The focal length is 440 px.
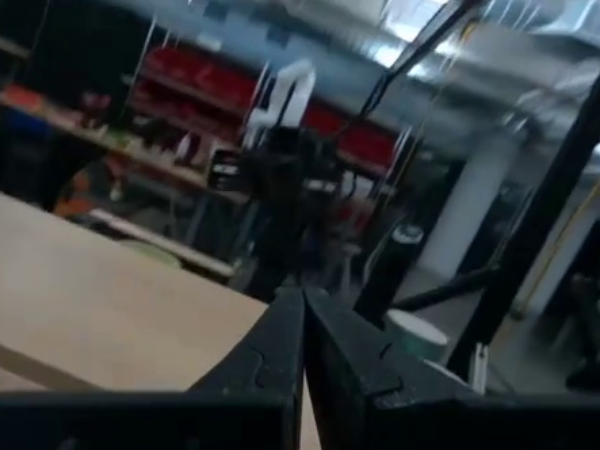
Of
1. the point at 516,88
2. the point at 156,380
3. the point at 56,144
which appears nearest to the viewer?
the point at 156,380

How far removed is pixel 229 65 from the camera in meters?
4.173

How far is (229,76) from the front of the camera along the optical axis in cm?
406.7

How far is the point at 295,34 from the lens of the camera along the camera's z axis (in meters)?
4.177

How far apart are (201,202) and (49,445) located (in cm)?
317.9

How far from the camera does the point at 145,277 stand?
35.4cm

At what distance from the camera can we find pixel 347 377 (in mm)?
67

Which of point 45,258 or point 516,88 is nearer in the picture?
point 45,258

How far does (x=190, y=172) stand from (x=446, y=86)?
2.516m

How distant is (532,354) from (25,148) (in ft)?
14.444

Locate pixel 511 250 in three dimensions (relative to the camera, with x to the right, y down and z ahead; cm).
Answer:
(33.7, 4.1, 72.8)

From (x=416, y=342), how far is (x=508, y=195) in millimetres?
3975

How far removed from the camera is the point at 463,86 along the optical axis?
13.533 feet

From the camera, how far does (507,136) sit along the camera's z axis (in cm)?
413.7

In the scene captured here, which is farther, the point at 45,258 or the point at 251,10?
the point at 251,10

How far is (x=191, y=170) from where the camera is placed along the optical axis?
126.03 inches

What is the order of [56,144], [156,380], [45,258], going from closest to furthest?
[156,380] < [45,258] < [56,144]

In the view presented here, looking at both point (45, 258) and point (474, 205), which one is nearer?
point (45, 258)

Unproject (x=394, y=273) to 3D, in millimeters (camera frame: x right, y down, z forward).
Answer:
(415, 215, 1984)

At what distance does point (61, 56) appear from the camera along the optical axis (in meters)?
3.854

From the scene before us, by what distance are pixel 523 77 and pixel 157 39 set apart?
3.328 metres

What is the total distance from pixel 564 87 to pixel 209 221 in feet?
10.933

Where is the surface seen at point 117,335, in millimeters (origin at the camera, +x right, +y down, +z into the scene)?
(-111, 67, 256)
